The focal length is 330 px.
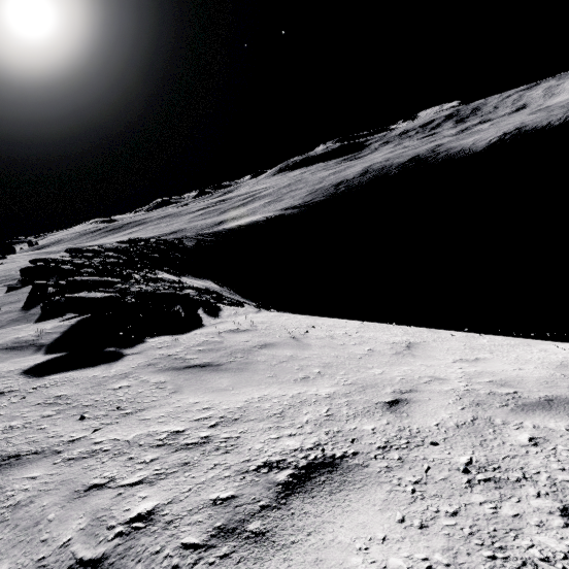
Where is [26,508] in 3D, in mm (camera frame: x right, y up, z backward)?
(-1395, -1211, -1869)

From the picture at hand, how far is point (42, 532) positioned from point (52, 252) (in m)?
89.8

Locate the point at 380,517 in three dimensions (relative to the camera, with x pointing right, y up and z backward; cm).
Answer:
(45, -108, -156)

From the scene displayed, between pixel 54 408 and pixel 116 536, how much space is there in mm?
2609

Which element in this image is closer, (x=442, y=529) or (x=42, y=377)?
(x=442, y=529)

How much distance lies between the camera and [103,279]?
9061 mm

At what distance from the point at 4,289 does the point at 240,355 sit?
13.3 metres

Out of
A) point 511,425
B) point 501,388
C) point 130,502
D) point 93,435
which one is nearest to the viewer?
point 130,502

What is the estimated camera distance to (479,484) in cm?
177

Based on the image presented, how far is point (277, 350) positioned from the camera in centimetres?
553

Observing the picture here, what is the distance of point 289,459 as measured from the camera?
86.3 inches

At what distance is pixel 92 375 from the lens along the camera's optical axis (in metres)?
4.46

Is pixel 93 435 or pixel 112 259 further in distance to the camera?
pixel 112 259

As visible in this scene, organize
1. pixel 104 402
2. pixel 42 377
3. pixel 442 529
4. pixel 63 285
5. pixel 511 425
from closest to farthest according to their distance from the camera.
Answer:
pixel 442 529, pixel 511 425, pixel 104 402, pixel 42 377, pixel 63 285

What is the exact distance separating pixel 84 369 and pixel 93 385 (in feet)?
2.30

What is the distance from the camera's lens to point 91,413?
11.2ft

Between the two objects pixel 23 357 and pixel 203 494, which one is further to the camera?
pixel 23 357

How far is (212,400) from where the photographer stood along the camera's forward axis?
12.0 ft

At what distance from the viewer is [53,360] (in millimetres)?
5585

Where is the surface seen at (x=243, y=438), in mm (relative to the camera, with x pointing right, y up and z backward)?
(-307, -1172, -2569)

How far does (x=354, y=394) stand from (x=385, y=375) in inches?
37.3

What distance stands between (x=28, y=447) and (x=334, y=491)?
7.87 feet

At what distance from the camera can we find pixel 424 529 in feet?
4.81
